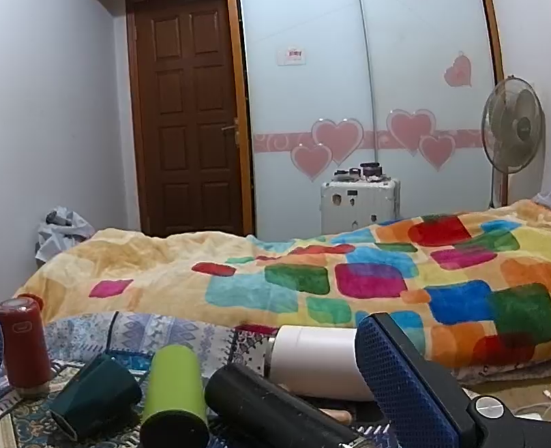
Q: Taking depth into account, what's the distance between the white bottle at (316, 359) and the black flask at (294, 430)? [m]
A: 0.12 meters
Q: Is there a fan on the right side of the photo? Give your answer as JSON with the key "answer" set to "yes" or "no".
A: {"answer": "yes"}
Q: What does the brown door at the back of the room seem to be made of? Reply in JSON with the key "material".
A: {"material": "wood"}
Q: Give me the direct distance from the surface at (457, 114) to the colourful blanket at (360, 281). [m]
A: 1.66 meters
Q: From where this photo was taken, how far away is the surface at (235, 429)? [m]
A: 0.39 meters
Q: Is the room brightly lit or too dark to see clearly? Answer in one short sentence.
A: The room is brightly lit and easy to see.
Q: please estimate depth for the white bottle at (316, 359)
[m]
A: 0.44 meters
